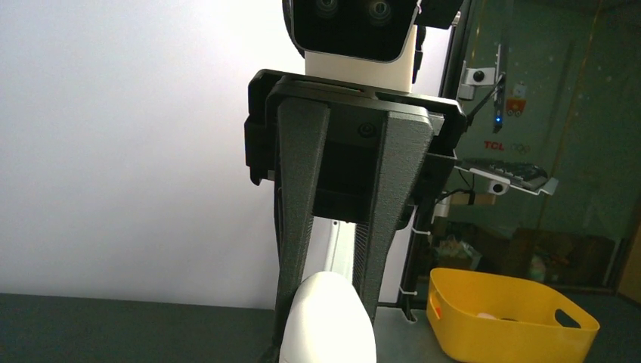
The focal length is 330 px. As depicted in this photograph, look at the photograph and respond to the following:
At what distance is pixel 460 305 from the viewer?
0.815 metres

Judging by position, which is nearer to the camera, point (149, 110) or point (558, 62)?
point (149, 110)

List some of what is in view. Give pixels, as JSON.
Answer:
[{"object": "yellow bin", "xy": [510, 314]}]

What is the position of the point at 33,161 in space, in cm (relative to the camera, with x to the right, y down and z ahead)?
(-60.1, -4.7, 67.4)

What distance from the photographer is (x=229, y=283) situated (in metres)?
0.777

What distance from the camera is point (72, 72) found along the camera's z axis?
25.59 inches

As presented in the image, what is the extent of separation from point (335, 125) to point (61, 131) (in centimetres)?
76.3

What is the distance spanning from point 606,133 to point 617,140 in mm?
136

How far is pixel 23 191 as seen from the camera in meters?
0.683

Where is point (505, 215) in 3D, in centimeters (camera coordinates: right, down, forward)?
(164.6, 27.9, 295.7)

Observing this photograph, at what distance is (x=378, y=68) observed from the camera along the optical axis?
0.144m

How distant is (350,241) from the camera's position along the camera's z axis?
18.91 inches

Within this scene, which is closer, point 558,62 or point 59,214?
point 59,214

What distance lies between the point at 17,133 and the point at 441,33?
90.5 centimetres

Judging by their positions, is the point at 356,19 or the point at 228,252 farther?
the point at 228,252

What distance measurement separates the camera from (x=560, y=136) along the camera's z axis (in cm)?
277.9

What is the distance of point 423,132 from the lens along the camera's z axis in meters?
0.131

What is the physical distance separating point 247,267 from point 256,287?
0.057 m
